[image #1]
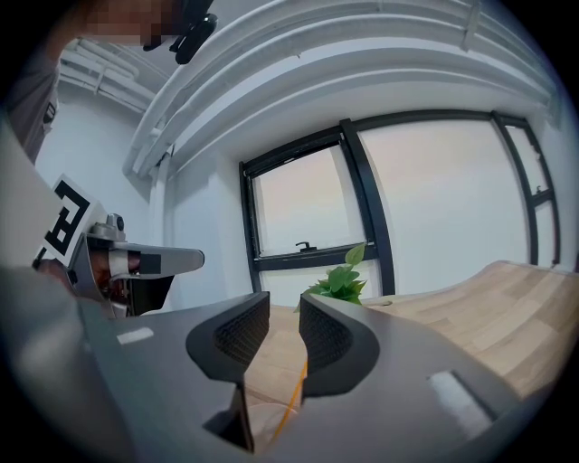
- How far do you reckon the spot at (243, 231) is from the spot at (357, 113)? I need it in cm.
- About 117.5 centimetres, straight-line.
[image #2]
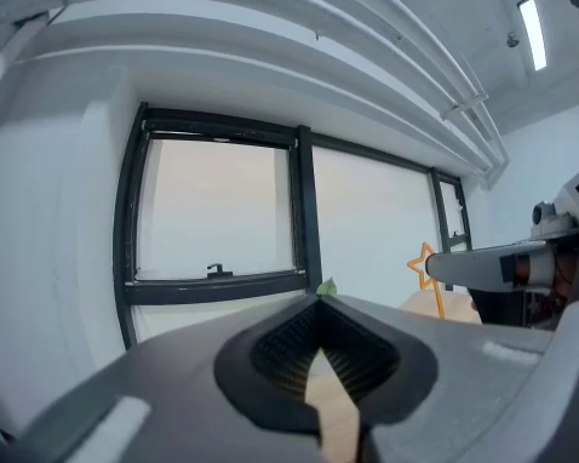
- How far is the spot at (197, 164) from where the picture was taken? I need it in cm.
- The spot at (197, 164) sits about 82.8 centimetres away.
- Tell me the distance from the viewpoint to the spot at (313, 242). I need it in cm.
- It's about 93.9 centimetres away.
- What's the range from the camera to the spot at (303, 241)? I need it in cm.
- I'd estimate 94.4 centimetres.
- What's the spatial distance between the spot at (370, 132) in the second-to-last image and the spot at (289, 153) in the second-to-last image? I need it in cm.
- It comes to 60.4 centimetres.
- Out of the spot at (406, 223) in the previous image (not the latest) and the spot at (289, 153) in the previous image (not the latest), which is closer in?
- That's the spot at (406, 223) in the previous image (not the latest).
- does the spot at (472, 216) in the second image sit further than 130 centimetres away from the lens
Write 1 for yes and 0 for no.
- 1
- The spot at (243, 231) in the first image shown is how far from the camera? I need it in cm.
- Close to 101.9 centimetres.
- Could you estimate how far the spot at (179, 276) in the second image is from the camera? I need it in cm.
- The depth is 78.0 centimetres.
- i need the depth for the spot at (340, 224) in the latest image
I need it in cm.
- I'd estimate 109.4 centimetres.
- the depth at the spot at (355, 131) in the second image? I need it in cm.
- Close to 101.8 centimetres.
